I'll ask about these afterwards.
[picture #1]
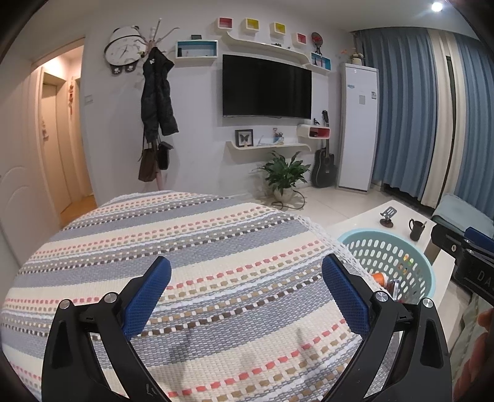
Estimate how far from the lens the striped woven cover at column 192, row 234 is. 305 millimetres.
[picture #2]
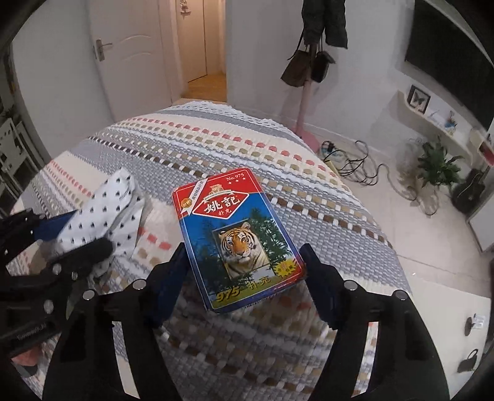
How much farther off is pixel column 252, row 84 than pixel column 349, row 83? 359 millimetres.
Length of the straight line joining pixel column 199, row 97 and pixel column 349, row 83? 1718 millimetres.
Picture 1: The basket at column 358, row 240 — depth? 427 millimetres.
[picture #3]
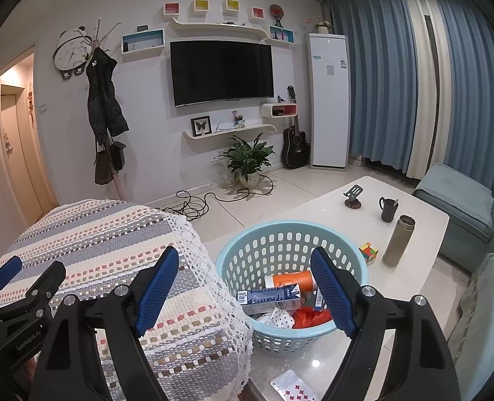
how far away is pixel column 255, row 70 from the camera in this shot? 1814 millimetres.
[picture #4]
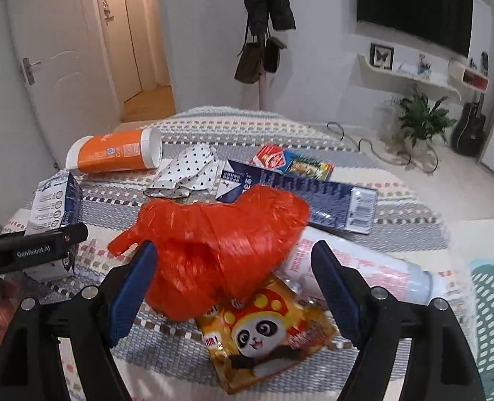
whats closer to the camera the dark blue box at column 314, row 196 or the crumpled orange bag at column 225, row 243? The crumpled orange bag.
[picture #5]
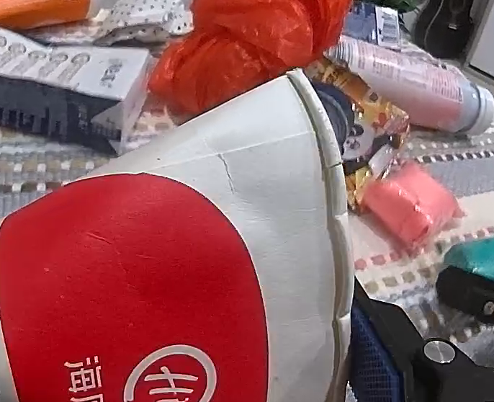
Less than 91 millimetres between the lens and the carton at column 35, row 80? No.
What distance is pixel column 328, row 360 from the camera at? 95 millimetres.
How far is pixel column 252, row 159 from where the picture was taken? 93 millimetres.
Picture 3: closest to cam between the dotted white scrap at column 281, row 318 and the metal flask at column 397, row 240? The dotted white scrap.
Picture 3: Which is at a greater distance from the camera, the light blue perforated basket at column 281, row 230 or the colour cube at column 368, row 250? The colour cube.
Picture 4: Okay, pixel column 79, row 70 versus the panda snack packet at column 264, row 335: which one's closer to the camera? The panda snack packet at column 264, row 335.
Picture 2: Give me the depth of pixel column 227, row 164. 173 millimetres.
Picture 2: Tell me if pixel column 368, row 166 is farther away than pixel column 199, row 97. No.
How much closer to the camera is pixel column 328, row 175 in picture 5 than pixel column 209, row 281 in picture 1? 124 millimetres.
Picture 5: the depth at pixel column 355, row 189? 251 millimetres.
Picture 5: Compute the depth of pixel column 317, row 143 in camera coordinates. 97 millimetres.
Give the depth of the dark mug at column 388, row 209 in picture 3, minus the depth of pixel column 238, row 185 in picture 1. -1293 millimetres.
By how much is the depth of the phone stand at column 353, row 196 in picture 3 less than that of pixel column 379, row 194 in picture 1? 1370 millimetres.
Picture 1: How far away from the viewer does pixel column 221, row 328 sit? 162 millimetres.
